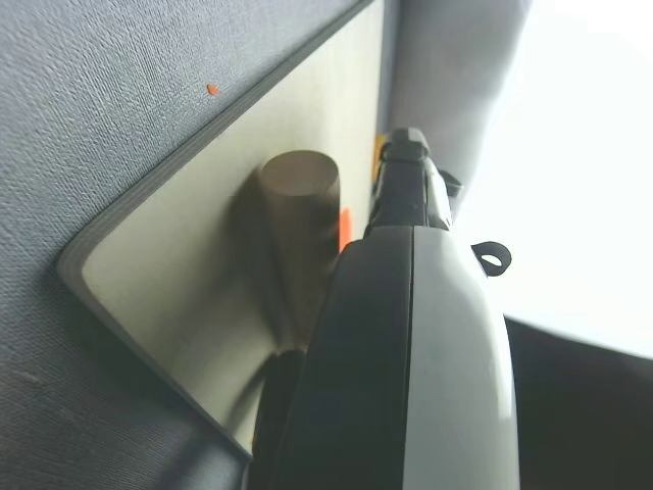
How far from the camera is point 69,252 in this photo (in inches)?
2.61
